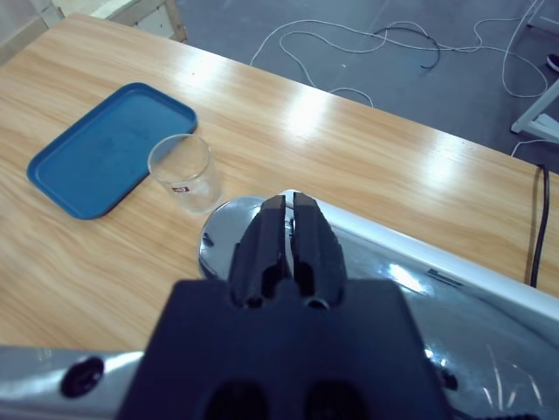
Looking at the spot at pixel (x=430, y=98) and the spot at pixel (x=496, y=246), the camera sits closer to the spot at pixel (x=496, y=246).
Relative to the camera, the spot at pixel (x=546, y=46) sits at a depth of 172.1 cm.
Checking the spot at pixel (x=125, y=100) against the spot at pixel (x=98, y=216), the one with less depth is the spot at pixel (x=98, y=216).
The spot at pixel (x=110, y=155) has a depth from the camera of 39.8 cm.
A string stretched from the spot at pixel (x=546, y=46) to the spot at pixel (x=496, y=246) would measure 244.2 cm.
